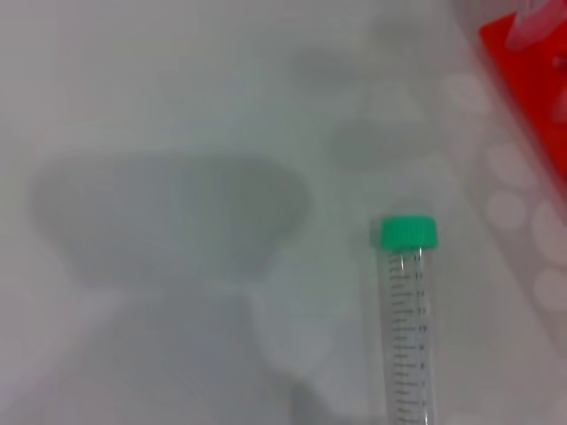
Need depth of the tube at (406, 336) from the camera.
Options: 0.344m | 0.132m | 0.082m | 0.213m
0.213m
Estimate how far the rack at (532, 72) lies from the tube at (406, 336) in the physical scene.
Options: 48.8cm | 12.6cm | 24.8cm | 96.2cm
12.6cm
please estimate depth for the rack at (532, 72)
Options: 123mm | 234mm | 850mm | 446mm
234mm
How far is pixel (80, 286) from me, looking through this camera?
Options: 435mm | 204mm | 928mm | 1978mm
204mm
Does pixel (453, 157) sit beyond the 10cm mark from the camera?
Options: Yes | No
Yes
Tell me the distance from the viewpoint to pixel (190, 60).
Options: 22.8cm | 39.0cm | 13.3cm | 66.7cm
22.8cm
